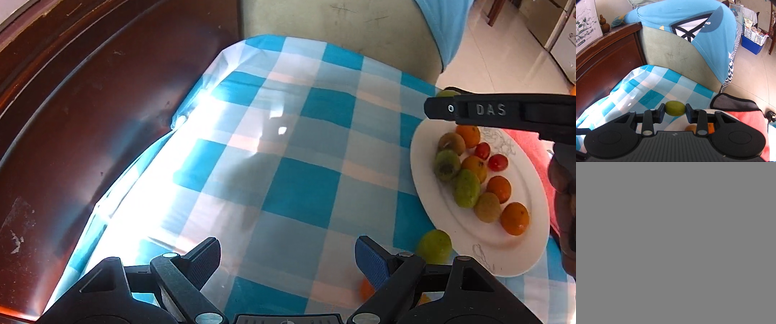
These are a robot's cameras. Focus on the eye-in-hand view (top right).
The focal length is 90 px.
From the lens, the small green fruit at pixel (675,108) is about 13.0 centimeters away.
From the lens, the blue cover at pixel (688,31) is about 18.6 centimeters away.
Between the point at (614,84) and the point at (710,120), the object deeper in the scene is the point at (614,84).
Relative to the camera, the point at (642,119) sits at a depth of 8.7 centimeters.
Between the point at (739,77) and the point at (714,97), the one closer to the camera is the point at (714,97).
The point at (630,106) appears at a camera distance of 23.5 centimeters.
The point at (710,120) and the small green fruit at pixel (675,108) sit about 5.7 centimeters from each other.
